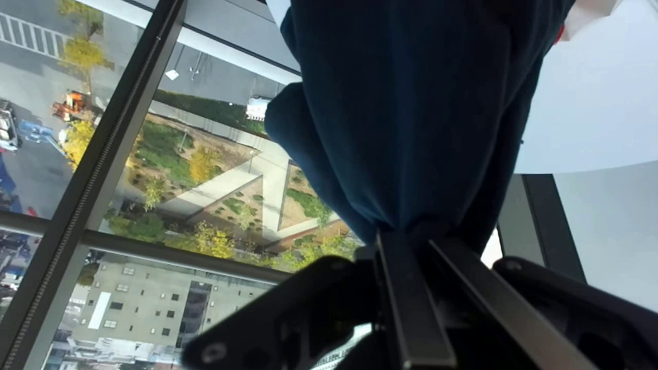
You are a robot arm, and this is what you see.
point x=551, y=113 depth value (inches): 24.5
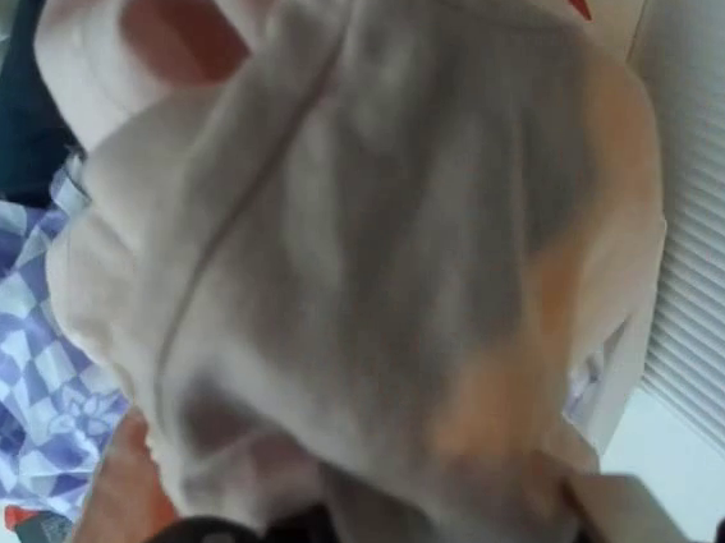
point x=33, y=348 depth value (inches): 14.3
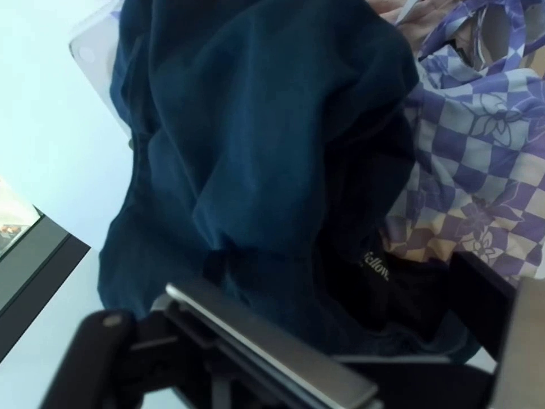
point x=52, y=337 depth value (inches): 45.8
